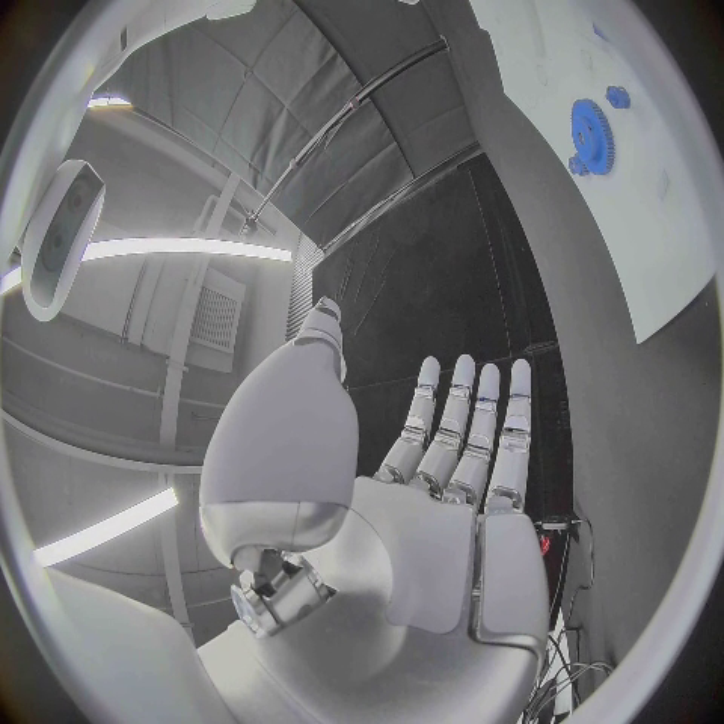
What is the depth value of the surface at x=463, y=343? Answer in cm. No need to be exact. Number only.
78
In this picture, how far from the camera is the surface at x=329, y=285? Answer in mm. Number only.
1209
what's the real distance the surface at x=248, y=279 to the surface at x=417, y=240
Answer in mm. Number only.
1669
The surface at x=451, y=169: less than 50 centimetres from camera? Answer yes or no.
No
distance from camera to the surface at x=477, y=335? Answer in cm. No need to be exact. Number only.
75
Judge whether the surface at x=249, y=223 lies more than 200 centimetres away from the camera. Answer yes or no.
No
